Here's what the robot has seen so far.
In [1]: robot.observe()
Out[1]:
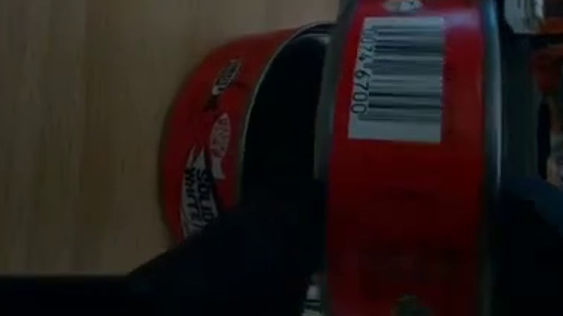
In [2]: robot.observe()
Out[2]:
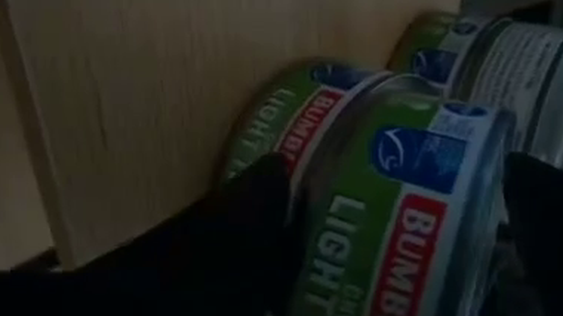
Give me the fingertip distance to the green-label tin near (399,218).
1.3 centimeters

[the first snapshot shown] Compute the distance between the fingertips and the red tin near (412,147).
2.5 centimeters

